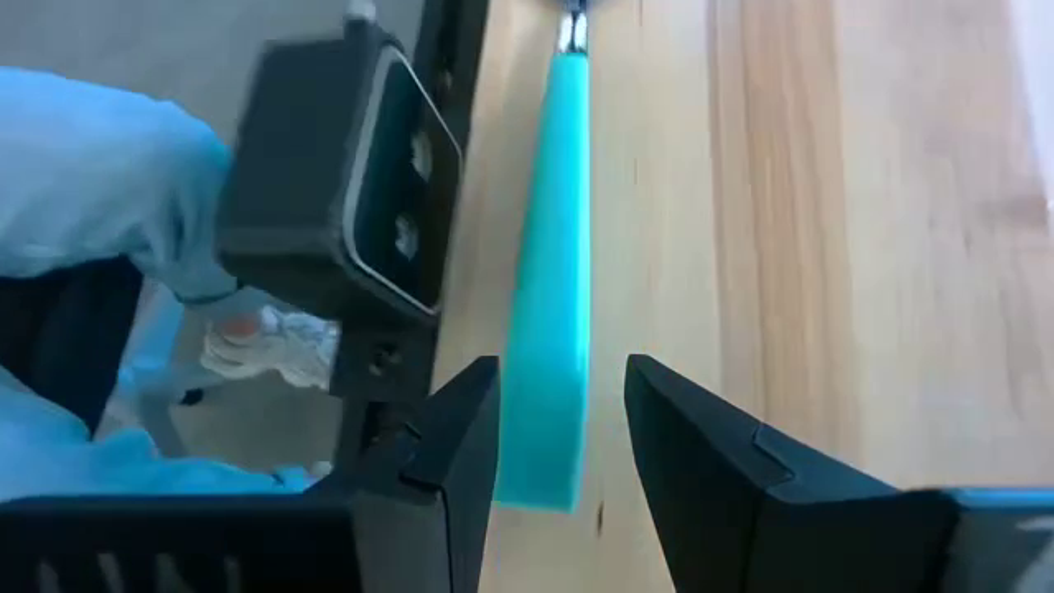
(1) What is the depth value of the teal handle seen at [547, 354]? No need to be exact. Answer in a sentence.
Solution: Relative to the camera, the teal handle seen at [547, 354] sits at a depth of 11 cm.
